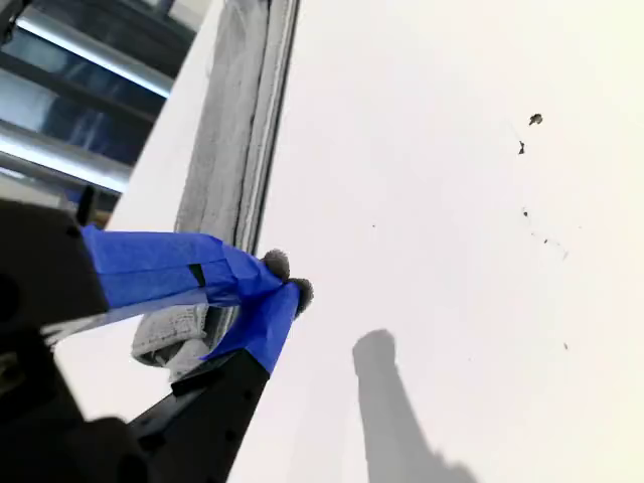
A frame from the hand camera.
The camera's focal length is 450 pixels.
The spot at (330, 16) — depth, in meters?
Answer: 0.284
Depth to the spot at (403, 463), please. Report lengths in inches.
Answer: 5.3
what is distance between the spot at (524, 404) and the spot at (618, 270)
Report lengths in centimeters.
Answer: 3.9
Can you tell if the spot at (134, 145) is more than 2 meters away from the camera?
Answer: yes
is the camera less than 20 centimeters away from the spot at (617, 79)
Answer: yes
